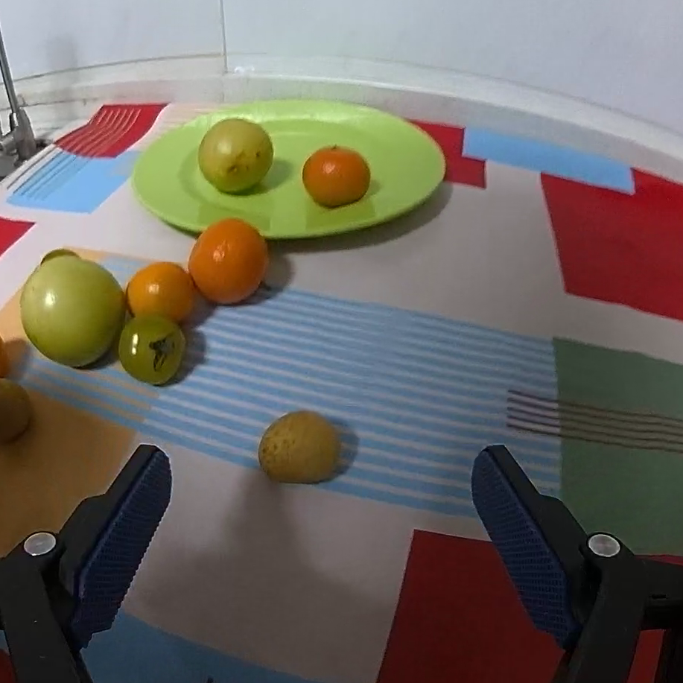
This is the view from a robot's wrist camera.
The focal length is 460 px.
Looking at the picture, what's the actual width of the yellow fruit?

30 millimetres.

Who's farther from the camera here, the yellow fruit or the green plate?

The green plate.

